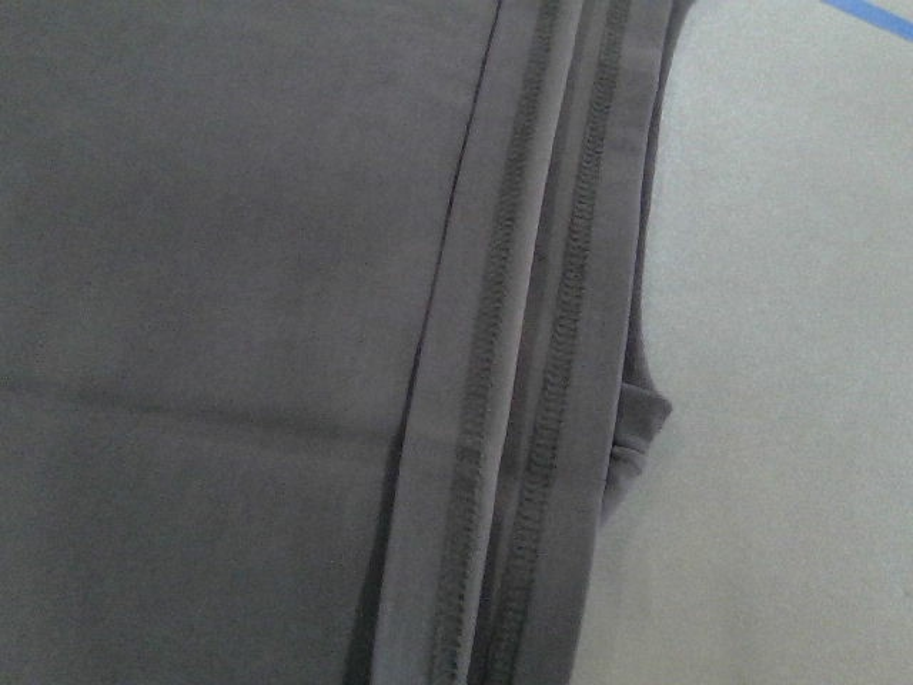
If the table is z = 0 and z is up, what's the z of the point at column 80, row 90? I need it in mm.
Its height is 0 millimetres.
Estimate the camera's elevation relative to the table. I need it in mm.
It's 177 millimetres up.
